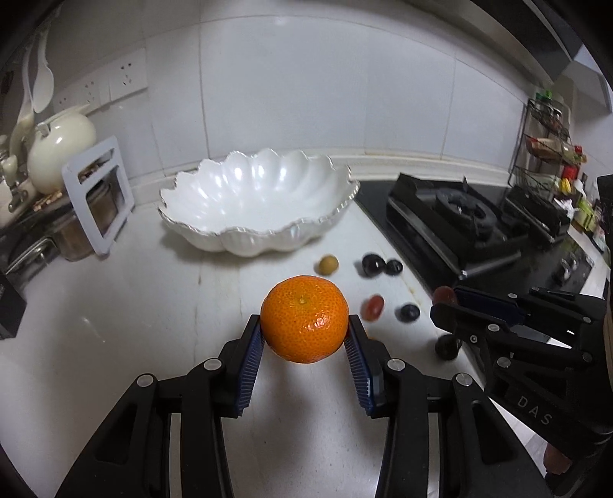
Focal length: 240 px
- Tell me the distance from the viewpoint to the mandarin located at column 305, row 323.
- The depth is 9.8 centimeters.
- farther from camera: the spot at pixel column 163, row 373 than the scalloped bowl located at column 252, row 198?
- No.
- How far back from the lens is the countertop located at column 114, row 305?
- 22.2 centimeters, roughly.
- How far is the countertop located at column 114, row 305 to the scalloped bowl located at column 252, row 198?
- About 28.2 centimeters, straight-line.
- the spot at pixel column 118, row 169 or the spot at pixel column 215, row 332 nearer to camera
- the spot at pixel column 215, row 332
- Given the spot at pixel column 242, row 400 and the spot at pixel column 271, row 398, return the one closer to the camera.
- Going with the spot at pixel column 242, row 400.
